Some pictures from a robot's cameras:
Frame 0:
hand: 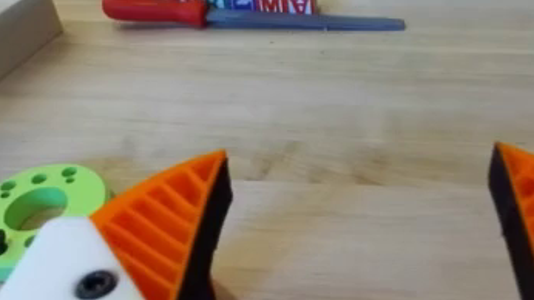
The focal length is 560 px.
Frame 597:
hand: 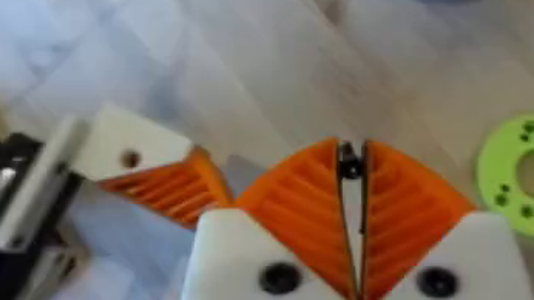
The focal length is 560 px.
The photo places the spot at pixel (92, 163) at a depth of 298 mm.
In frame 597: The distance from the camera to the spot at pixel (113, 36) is 512 mm.
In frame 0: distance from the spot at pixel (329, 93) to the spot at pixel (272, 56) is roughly 83 mm
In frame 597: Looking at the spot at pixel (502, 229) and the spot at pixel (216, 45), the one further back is the spot at pixel (216, 45).
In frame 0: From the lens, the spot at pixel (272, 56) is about 542 mm away.
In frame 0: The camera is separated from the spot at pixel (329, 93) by 489 mm.
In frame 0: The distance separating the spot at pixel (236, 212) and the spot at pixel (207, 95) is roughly 146 mm.
